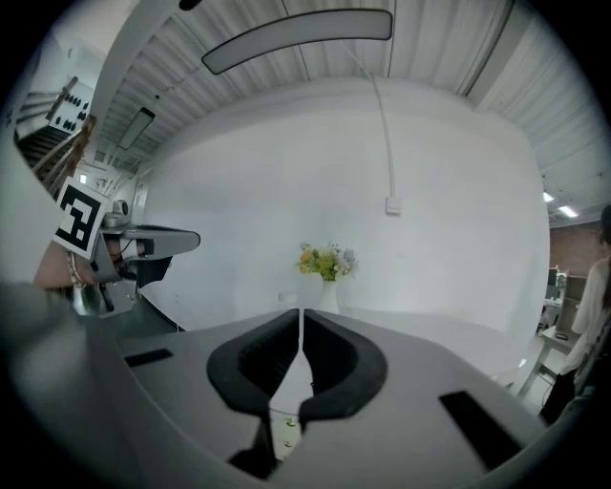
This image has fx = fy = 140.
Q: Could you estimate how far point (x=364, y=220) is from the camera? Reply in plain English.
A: Looking through the camera, point (x=364, y=220) is about 29.9 inches away.
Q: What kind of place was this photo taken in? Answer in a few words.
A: An indoor room, like an office
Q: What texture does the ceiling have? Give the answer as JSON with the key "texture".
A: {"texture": "ridged"}
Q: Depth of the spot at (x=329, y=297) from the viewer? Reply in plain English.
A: The estimated depth of the spot at (x=329, y=297) from the camera is 20.5 inches.
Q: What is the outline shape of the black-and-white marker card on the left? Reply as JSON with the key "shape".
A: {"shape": "square"}
